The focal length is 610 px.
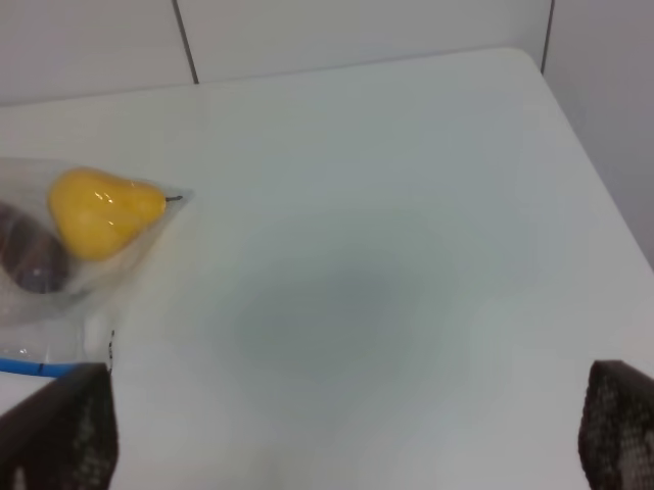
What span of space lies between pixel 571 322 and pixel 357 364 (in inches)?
6.06

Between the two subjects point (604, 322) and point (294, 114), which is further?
point (294, 114)

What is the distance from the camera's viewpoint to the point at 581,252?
477 millimetres

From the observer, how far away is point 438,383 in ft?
1.368

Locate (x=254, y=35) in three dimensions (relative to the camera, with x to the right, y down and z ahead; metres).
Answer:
(-0.075, -0.229, 0.666)

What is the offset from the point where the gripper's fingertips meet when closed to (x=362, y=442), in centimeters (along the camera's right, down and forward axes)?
(1.9, 9.4, 27.6)

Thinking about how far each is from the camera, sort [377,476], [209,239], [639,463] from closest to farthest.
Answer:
1. [639,463]
2. [377,476]
3. [209,239]

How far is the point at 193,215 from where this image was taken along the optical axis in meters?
0.560

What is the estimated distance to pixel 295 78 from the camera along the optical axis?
0.693 meters

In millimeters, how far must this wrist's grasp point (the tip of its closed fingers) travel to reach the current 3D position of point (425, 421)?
298

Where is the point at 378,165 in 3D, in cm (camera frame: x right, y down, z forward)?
(5.1, -7.7, 57.6)

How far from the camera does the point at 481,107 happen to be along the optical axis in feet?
2.016

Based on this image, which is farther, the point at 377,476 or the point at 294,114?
the point at 294,114

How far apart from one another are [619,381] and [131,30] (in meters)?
0.662

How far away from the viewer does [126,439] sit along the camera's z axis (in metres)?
0.419

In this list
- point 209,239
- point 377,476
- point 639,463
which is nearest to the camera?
point 639,463

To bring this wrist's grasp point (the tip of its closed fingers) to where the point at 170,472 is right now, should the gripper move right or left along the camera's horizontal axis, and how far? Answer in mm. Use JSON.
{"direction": "left", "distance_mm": 104}

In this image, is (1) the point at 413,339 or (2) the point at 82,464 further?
(1) the point at 413,339

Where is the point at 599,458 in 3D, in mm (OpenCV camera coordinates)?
(50, 38, 113)

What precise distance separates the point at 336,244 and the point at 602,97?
0.394 metres

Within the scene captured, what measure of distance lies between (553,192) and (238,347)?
0.292 metres

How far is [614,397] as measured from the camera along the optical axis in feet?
0.350

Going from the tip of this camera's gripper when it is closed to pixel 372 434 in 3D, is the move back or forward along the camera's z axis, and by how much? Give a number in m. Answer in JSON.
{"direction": "forward", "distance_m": 0.279}

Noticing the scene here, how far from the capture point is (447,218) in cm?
51.9

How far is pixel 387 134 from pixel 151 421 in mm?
344

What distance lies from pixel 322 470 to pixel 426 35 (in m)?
0.478

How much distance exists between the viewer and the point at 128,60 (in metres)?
0.687
